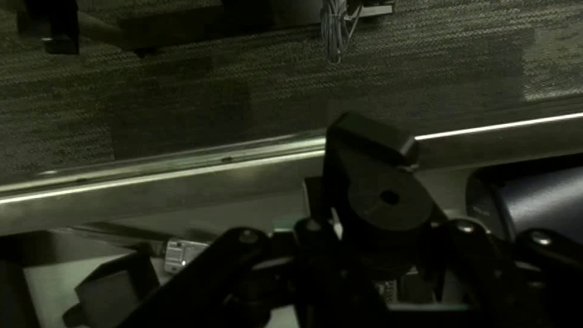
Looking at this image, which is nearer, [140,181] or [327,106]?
[140,181]

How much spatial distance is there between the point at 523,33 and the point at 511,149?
1026 millimetres

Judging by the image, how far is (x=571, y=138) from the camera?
0.193 metres

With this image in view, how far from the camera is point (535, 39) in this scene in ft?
3.482

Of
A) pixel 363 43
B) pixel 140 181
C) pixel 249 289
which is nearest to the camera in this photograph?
pixel 249 289

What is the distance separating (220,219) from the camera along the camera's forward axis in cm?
27.2

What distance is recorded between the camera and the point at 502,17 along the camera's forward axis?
41.34 inches

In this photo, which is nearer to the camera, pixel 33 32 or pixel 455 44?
pixel 33 32

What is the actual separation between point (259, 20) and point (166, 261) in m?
0.719

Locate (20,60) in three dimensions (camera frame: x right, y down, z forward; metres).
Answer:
(-0.657, -0.250, 1.048)

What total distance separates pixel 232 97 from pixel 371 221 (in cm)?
97.0

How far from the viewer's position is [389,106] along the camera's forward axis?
1.077 meters

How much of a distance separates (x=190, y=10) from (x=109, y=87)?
11.18 inches

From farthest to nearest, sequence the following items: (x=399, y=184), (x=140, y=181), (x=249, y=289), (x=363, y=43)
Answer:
(x=363, y=43), (x=140, y=181), (x=399, y=184), (x=249, y=289)

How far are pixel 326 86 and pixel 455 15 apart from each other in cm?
35.0

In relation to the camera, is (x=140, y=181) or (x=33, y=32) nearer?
(x=140, y=181)

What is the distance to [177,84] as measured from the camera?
41.72 inches

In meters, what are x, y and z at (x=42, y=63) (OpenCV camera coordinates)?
(-0.602, -0.243, 1.049)

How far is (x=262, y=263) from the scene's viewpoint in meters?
0.117

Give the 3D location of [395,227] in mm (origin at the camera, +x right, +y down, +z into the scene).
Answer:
(30, 18, 127)

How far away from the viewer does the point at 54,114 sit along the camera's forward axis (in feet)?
3.500

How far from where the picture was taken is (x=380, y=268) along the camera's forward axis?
0.139 m

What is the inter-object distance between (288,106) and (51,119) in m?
0.582
